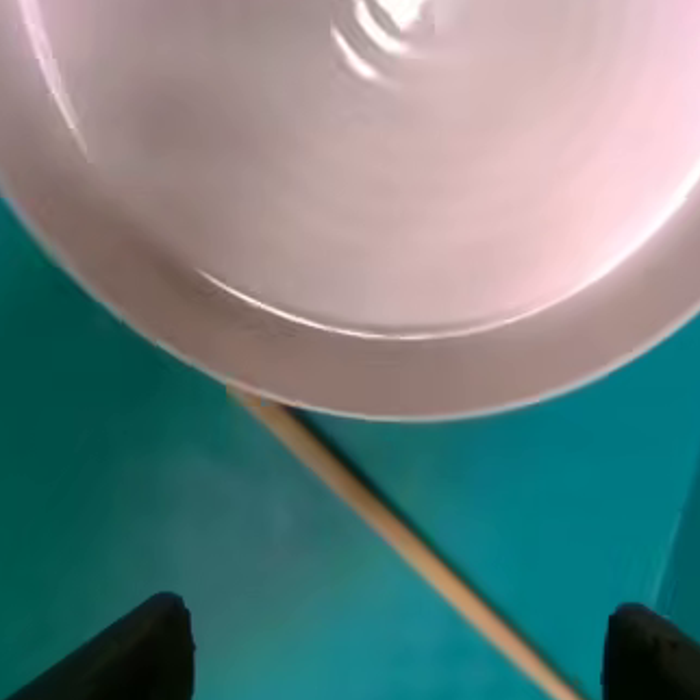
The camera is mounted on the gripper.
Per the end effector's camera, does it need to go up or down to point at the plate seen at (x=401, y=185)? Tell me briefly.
Up, in its own frame.
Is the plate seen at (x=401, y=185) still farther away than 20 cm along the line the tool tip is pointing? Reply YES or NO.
NO.
